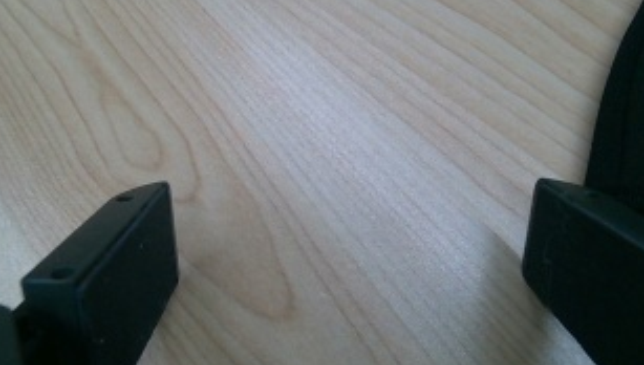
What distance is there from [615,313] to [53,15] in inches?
6.40

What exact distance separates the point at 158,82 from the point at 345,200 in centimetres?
6.3

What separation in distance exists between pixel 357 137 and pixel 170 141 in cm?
4.9

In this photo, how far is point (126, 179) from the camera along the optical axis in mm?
113

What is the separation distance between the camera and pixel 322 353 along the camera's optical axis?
9.4 cm

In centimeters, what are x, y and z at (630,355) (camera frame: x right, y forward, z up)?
(4.3, 6.5, -2.4)

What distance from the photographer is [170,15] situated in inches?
5.51

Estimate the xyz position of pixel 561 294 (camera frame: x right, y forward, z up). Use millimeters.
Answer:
(41, 80, -19)

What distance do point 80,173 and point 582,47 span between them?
0.145 metres

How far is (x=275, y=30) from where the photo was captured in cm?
13.7

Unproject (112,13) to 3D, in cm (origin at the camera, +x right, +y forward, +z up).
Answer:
(-6.6, 14.0, 5.3)

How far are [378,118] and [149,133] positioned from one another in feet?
0.200

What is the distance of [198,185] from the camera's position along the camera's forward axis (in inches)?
4.41

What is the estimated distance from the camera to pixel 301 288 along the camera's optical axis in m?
0.101

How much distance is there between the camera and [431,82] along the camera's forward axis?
12.9cm

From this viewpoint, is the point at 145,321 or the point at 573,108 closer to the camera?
the point at 145,321

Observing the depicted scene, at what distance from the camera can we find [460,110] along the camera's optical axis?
0.124m

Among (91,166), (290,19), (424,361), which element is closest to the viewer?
(424,361)

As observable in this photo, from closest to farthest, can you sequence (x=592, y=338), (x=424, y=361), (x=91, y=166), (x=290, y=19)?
(x=592, y=338)
(x=424, y=361)
(x=91, y=166)
(x=290, y=19)

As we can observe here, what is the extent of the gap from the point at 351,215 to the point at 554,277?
0.045 meters

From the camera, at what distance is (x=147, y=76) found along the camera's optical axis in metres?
0.128

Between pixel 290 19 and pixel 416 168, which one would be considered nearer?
pixel 416 168

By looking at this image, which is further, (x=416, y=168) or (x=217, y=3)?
(x=217, y=3)
